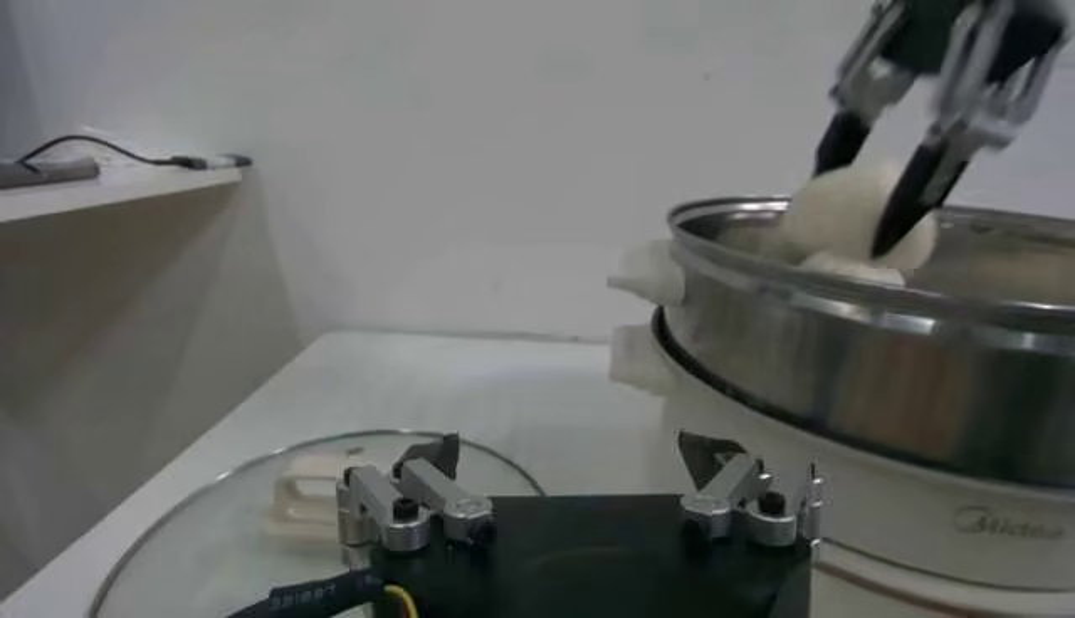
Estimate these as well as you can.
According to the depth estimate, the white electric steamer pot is 9 inches from the camera.
